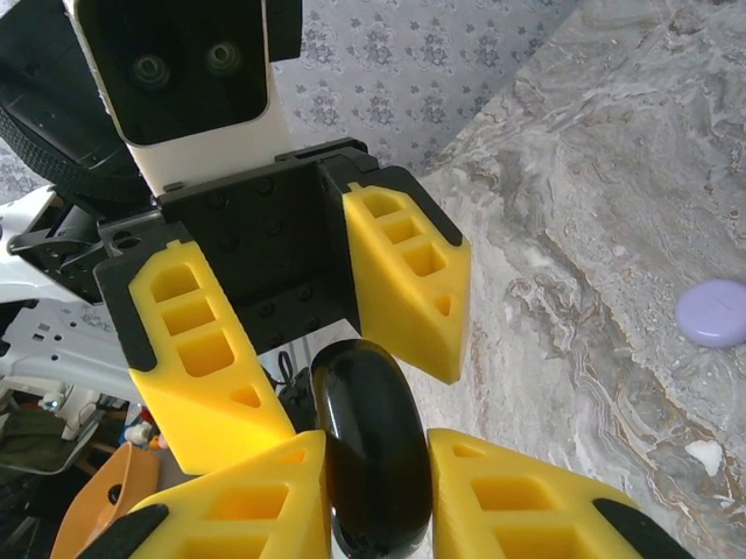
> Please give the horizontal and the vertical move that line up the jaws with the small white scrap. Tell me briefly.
Shift 21.1 cm to the right and 15.4 cm down.
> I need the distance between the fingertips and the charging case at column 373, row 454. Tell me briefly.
Close to 1.2 cm.
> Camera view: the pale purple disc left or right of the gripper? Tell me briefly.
Right for the pale purple disc.
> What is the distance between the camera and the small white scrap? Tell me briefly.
That's 29.0 cm.
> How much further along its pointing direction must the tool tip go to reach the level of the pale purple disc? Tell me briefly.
It's 19.9 cm.
